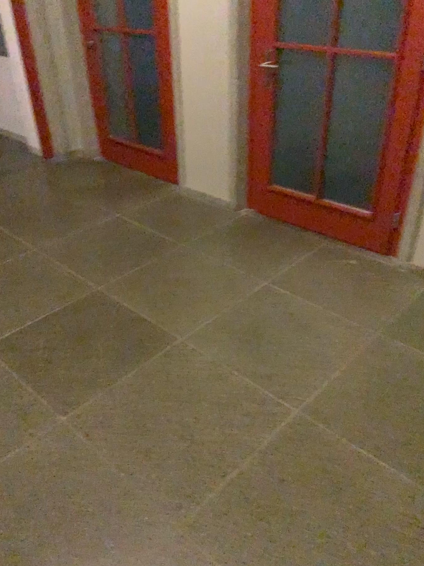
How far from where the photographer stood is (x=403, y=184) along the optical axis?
9.11 ft

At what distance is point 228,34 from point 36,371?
229cm

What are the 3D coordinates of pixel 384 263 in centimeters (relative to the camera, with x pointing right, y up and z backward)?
(104, 11, -298)

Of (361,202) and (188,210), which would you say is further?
(188,210)

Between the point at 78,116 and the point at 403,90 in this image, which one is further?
the point at 78,116

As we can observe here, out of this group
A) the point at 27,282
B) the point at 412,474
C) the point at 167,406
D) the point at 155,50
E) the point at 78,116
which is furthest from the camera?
the point at 78,116

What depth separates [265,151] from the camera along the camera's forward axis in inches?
131

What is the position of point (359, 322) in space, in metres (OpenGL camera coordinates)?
(0.75, -0.20, -2.53)

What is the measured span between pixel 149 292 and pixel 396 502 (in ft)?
5.39

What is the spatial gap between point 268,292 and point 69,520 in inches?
61.2

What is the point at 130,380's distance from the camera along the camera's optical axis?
2214mm

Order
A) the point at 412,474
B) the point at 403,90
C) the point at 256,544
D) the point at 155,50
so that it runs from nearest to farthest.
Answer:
the point at 256,544
the point at 412,474
the point at 403,90
the point at 155,50

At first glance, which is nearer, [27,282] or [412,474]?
[412,474]

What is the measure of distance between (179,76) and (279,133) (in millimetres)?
815

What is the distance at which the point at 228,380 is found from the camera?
221cm

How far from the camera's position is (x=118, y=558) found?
1554 mm

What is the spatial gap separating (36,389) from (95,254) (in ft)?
3.93

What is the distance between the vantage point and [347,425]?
1.97m

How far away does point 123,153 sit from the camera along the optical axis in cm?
437

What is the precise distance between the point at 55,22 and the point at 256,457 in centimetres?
389

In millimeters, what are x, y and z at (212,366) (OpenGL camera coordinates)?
(0, -383, -2281)

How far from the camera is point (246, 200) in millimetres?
3558

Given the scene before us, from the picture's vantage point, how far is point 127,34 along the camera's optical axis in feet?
12.2
